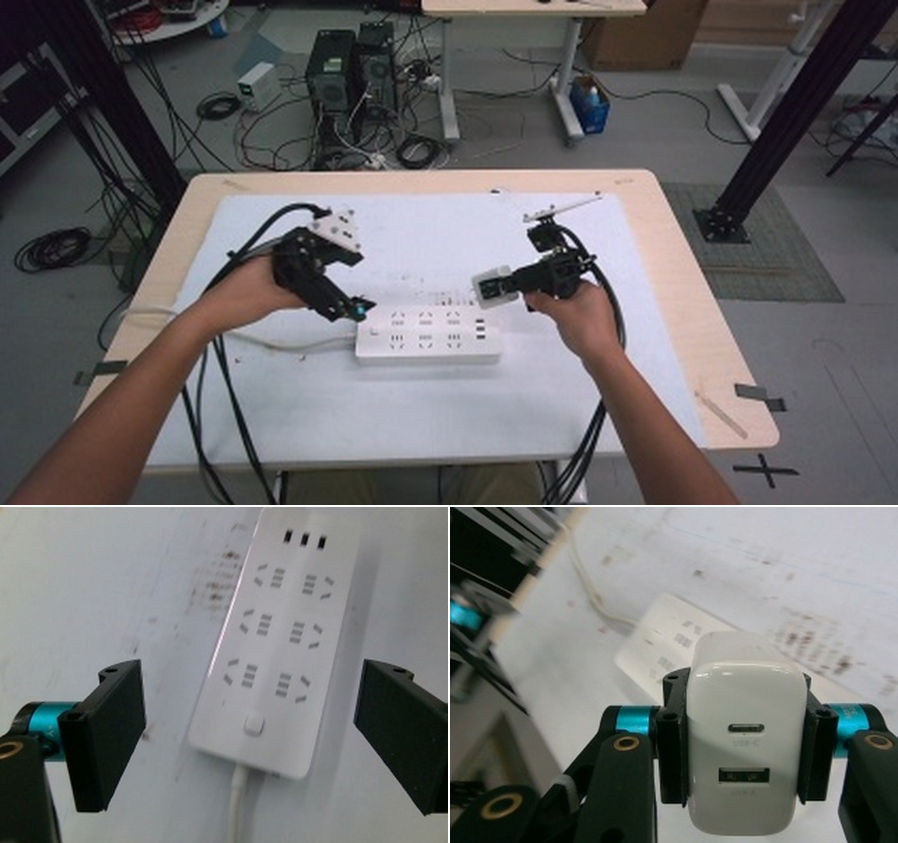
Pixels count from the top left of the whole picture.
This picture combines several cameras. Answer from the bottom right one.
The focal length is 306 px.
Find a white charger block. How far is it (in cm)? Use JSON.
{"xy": [745, 738], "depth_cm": 8.1}
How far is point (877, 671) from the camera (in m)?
0.209
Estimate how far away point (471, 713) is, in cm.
200.9
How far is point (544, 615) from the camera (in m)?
0.451
